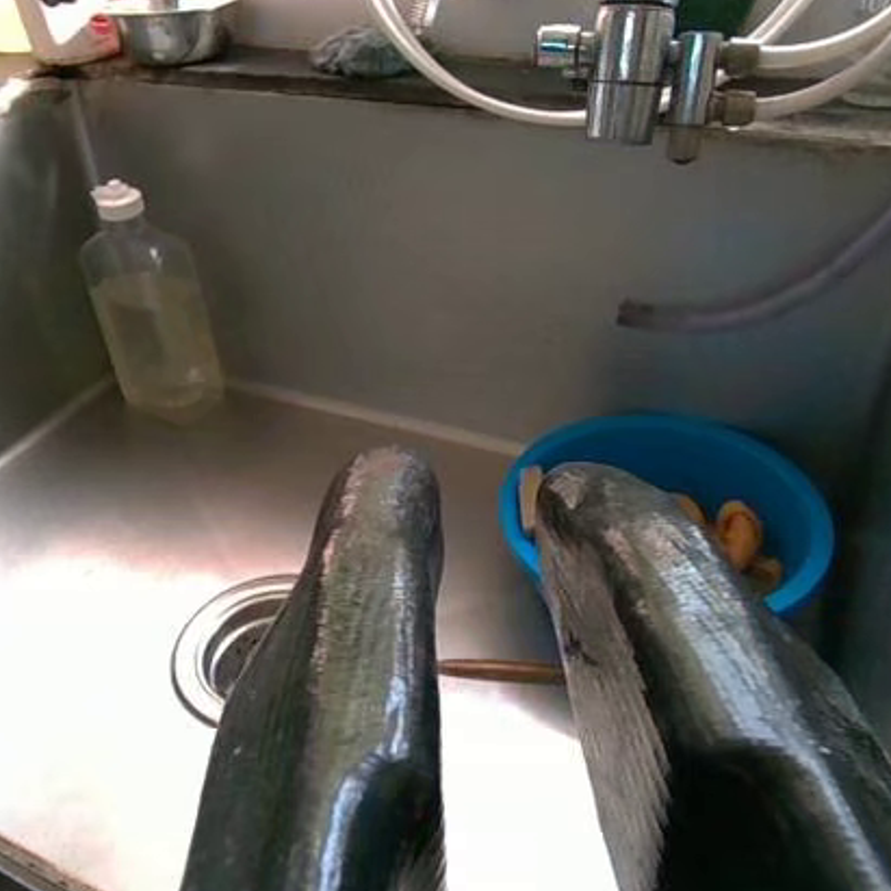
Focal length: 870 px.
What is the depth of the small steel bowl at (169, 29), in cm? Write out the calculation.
Physical size ≈ 7.0 cm
Edge pixels: (118, 29), (228, 29)
Size in pixels = 228 - 118 = 110 px
Distance = focal length · physical size / size in pixels = 870 · 7.0 / 110 = 55.4 cm
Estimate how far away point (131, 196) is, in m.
0.553
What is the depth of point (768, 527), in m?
0.448
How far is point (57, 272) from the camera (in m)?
0.592
